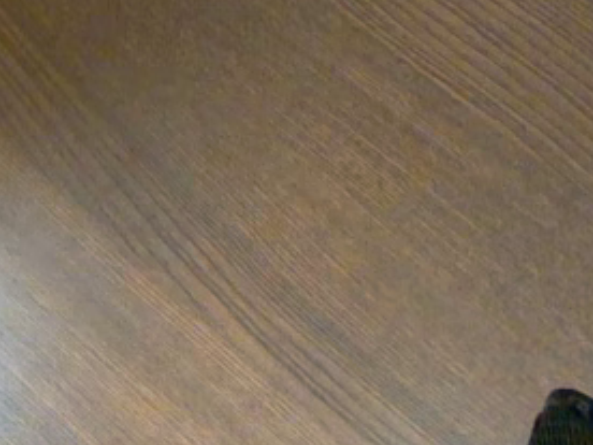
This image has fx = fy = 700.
Which is nearer to the camera, would you say: the surface at (331, 299) or the surface at (583, 426)?

the surface at (583, 426)

Between the surface at (282, 65) and the surface at (583, 426), how far is it? Roughly is fine.

12 inches

Estimate how far from the lens the surface at (432, 388) is. Roughly is fine.

15 inches

how far away is the surface at (149, 304) from the camera in this shot
Roughly is fine.

15 inches

Let me check the distance from the surface at (149, 304) to the surface at (331, 299). Roughly is fine.

4 inches

